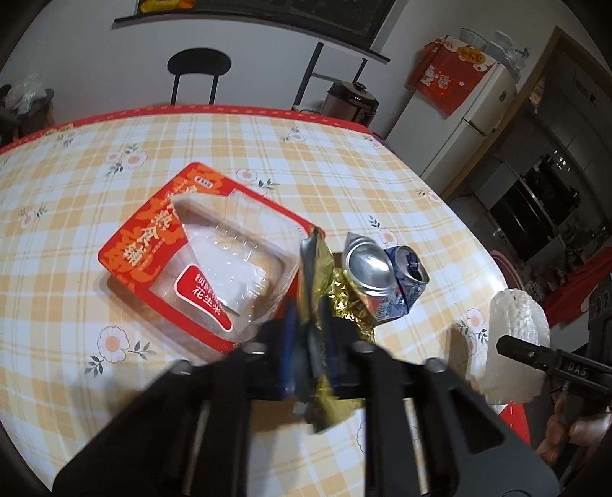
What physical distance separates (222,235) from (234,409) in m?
0.186

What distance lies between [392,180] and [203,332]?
38.1cm

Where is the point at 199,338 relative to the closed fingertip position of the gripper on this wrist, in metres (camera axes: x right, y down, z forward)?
(-0.061, 0.019, -0.013)

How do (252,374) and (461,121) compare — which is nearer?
(252,374)

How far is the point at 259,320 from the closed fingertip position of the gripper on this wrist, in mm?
66

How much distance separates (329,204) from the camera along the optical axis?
0.293 meters

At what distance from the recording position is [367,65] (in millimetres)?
1153

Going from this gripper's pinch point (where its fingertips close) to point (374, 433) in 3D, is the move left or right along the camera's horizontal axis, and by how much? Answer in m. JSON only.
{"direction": "right", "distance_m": 0.016}

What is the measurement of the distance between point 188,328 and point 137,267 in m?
0.055

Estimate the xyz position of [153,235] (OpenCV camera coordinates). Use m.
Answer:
(-0.109, -0.007, 0.142)

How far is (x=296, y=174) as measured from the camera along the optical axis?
30.8 cm

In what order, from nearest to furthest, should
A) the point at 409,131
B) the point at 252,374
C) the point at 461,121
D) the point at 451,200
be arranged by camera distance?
the point at 252,374 < the point at 461,121 < the point at 409,131 < the point at 451,200

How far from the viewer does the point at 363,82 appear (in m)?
1.263

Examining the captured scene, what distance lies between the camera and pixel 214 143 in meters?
0.295

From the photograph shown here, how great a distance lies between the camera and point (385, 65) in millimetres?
1184

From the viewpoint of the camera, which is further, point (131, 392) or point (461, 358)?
point (461, 358)

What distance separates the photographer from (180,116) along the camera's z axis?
31.5cm

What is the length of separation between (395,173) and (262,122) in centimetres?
25.9

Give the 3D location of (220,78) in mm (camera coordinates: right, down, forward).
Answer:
(-432, -838, 910)

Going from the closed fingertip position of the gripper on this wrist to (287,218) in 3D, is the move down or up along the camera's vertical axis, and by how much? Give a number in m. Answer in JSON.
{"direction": "up", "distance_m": 0.057}

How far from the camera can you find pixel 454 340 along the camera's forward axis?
0.758ft

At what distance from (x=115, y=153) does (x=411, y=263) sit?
40.5 centimetres

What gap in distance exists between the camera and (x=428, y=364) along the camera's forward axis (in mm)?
64

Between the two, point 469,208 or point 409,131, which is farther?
point 469,208

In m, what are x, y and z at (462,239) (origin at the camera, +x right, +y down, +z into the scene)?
(0.257, -0.008, 0.326)

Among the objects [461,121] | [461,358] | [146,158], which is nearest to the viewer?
[461,358]

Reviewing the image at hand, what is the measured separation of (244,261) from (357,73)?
1.526 m
